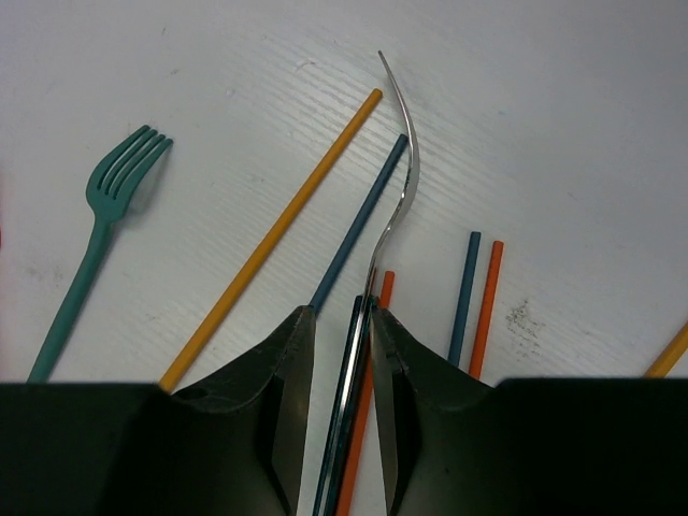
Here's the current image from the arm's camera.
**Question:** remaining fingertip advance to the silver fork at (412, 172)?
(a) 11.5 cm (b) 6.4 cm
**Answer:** b

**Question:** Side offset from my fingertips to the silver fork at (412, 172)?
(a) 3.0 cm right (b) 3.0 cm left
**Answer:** a

